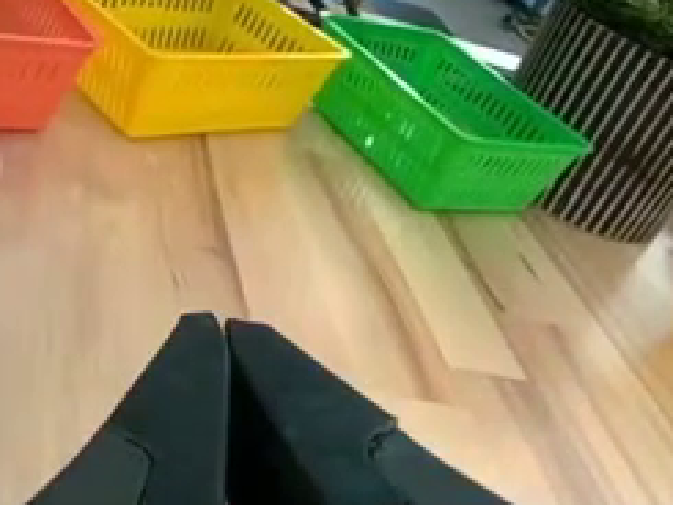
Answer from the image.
- From the camera, how far is the spot at pixel <166, 177> in inches?
- Maybe 17.3 inches.
- From the camera, how far is the spot at pixel <232, 435> in inches?
- Maybe 3.4 inches.
- From the camera, how far is the spot at pixel <226, 80> in inches?
- Maybe 18.4 inches.
